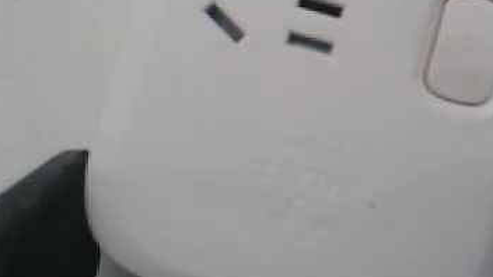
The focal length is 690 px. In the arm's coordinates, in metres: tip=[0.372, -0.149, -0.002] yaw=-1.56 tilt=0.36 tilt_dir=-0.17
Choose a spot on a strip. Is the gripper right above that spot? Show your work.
Strip: pixel (332, 160)
Spot straight below the gripper: (312, 226)
Gap right in the image ≈ 0.002 m
Gap up in the image ≈ 0.013 m
Image right, in the arm's axes = (cos(yaw), sin(yaw)) = (cos(-1.56), sin(-1.56)) = (0.011, -1.000)
Image up, in the arm's axes = (-sin(yaw), cos(yaw)) = (1.000, 0.011)
Move = gap right · image right + gap up · image up = 0.002 · (0.011, -1.000) + 0.013 · (1.000, 0.011) = (0.013, -0.002) m
New position = tip + move = (0.372, -0.149) + (0.013, -0.002) = (0.385, -0.151) m
Length of the move = √(0.013² + (-0.002)²) = 0.013 m
Lined up (within 0.02 m)? 0.013 < 0.02, so yes
